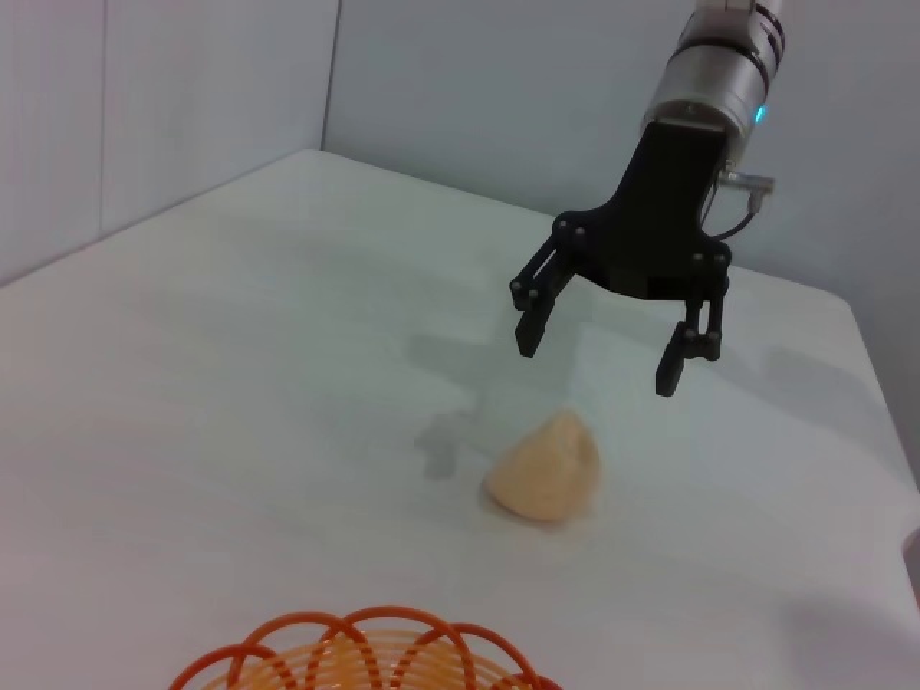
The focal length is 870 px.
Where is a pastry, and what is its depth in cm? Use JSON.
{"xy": [548, 467], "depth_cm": 46.6}
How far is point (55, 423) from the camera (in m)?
0.452
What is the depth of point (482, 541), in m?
0.441
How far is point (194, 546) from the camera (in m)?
0.398
